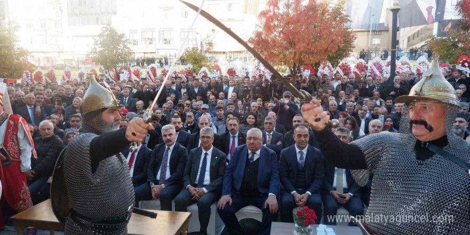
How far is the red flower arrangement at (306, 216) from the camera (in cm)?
382.0
